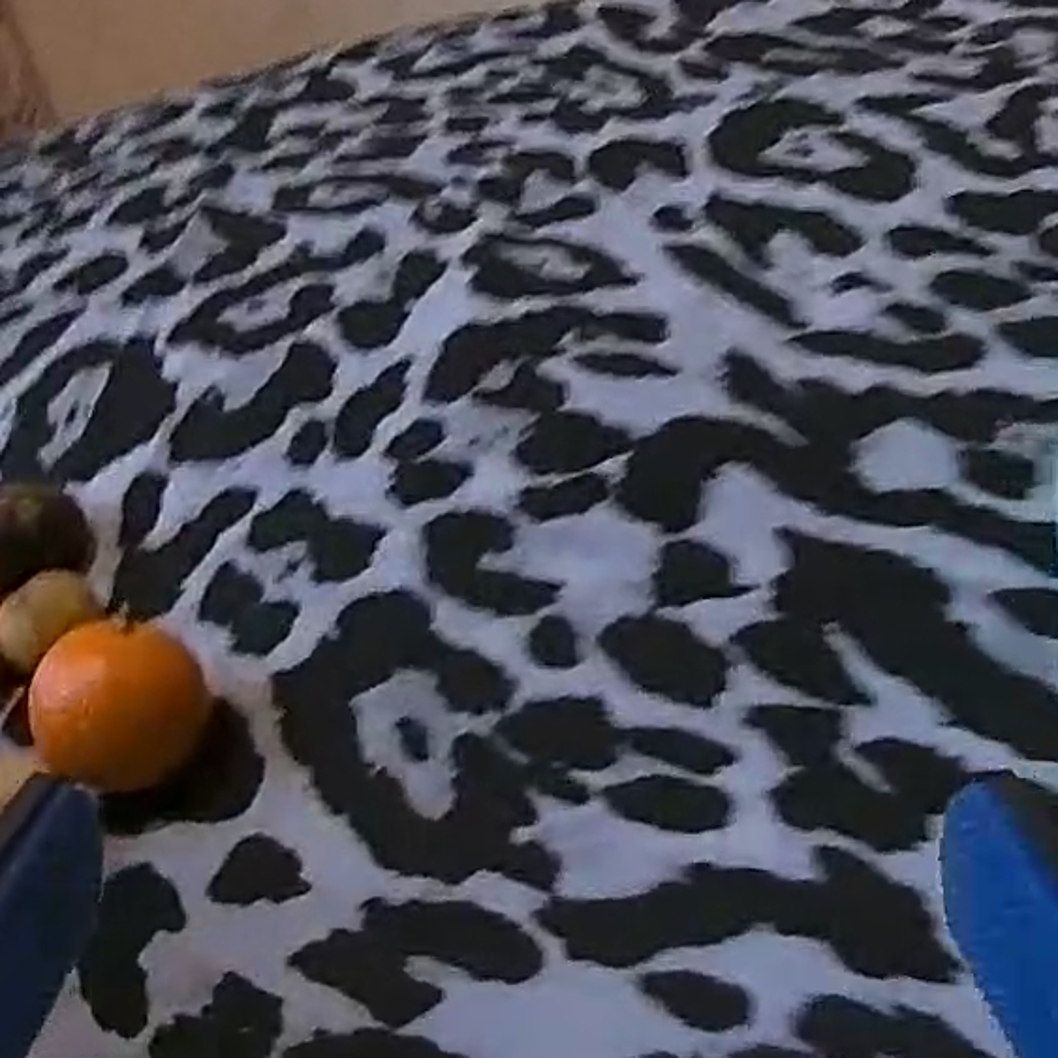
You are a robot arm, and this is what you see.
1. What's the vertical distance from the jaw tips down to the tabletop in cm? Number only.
7.3
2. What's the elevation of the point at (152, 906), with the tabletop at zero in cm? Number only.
0.0
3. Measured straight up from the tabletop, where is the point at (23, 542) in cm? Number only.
1.7
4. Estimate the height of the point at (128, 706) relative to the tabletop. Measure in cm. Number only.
2.2
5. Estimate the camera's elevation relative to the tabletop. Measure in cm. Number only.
18.3
